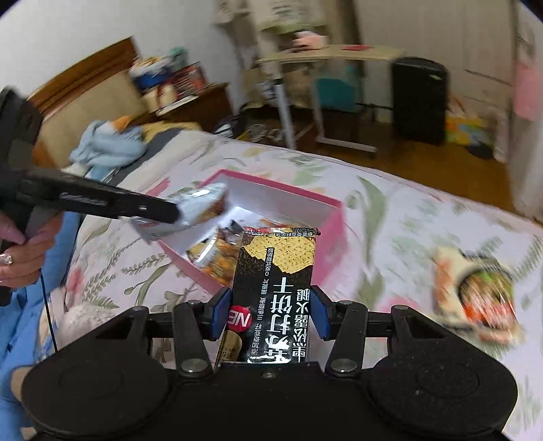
In terms of depth, which comes first from the camera: the black cracker pack at (277, 285) or pixel (267, 350)?

Pixel (267, 350)

What is the depth value of pixel (253, 139), in cm?

171.0cm

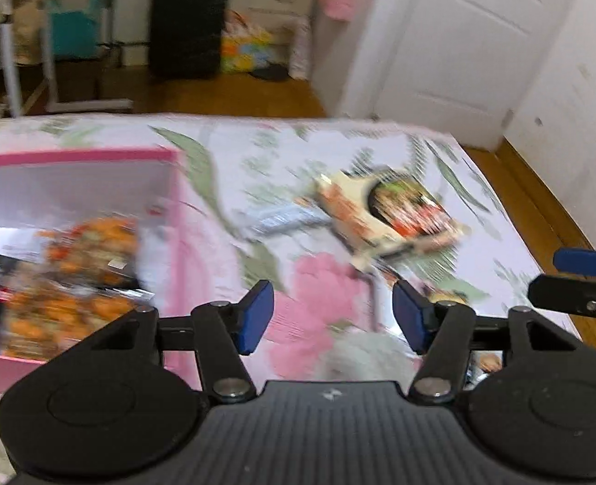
In terms of depth, which comes first from the camera: the silver wrapped bar at (284, 218) or the pink box at (174, 218)?

The pink box

What is the depth value of pixel (71, 23), in cm?

96.9cm

